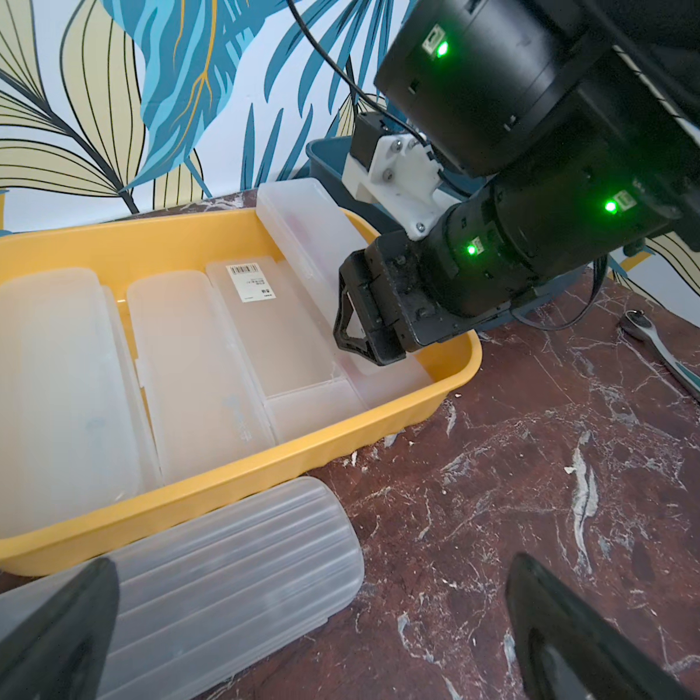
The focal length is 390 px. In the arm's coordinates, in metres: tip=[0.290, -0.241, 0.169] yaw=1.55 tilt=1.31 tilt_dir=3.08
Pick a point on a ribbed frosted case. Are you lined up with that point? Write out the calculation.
Ribbed frosted case: pixel (224, 582)
Where the gripper would land if it went straight down: (262, 695)
Offset right in the picture ≈ -0.026 m
Offset up in the picture ≈ 0.043 m
Picture right, in the arm's axes = (cos(yaw), sin(yaw)) = (cos(1.55), sin(1.55)) = (0.021, 1.000)
Picture up, in the arm's axes = (-sin(yaw), cos(yaw)) = (-1.000, 0.021)
Move = offset right × picture right + offset up × picture up = -0.026 × (0.021, 1.000) + 0.043 × (-1.000, 0.021) = (-0.044, -0.025) m
Goal = tip + move = (0.290, -0.241) + (-0.044, -0.025) = (0.246, -0.266) m
Distance to move = √((-0.044)² + (-0.025)²) = 0.051 m
Lined up (within 0.02 m)? 0.051 ≥ 0.02, so no
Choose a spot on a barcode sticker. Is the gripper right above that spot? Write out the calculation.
Barcode sticker: pixel (248, 282)
Where the gripper would land if it went straight down: (262, 695)
Offset right in the picture ≈ -0.042 m
Offset up in the picture ≈ 0.282 m
Picture right, in the arm's axes = (cos(yaw), sin(yaw)) = (cos(1.55), sin(1.55)) = (0.021, 1.000)
Picture up, in the arm's axes = (-sin(yaw), cos(yaw)) = (-1.000, 0.021)
Move = offset right × picture right + offset up × picture up = -0.042 × (0.021, 1.000) + 0.282 × (-1.000, 0.021) = (-0.283, -0.036) m
Goal = tip + move = (0.290, -0.241) + (-0.283, -0.036) = (0.007, -0.277) m
Distance to move = √((-0.283)² + (-0.036)²) = 0.285 m
Lined up (within 0.02 m)? 0.285 ≥ 0.02, so no
